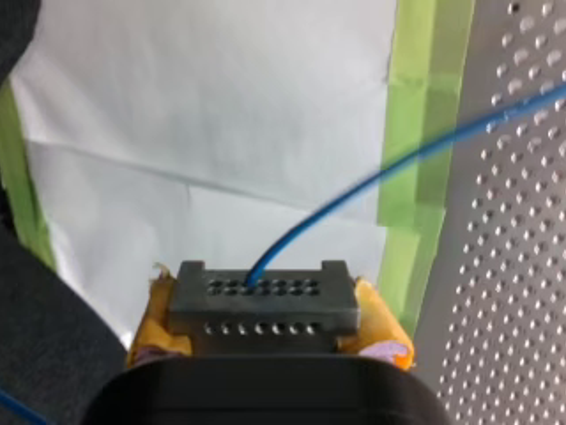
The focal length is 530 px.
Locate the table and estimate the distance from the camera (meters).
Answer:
(547, 266), 0.420 meters

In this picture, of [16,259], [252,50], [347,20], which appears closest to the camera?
[347,20]

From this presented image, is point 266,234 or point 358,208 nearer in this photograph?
point 358,208

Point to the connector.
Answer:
(262, 307)

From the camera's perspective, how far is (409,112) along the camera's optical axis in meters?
0.405

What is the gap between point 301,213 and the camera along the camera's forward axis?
0.475m

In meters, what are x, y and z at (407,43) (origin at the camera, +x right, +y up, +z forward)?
(0.087, 0.119, 0.385)

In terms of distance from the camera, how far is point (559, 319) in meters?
0.435

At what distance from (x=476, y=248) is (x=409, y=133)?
0.353 feet

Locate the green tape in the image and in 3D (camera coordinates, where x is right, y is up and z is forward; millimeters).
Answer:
(416, 133), at (100, 59, 410)

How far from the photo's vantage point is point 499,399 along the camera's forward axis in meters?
0.486

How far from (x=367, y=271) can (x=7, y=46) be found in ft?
1.205

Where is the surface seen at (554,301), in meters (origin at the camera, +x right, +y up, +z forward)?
(0.213, -0.070, 0.430)

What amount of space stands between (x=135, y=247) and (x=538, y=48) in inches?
16.27

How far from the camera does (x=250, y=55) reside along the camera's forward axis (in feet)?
1.405

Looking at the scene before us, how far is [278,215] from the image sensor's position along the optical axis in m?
0.484

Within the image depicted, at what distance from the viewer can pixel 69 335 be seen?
613 mm

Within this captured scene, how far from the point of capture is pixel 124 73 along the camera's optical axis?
18.85 inches

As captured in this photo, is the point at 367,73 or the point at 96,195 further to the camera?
the point at 96,195

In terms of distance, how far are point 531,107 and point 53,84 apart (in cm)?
41.7
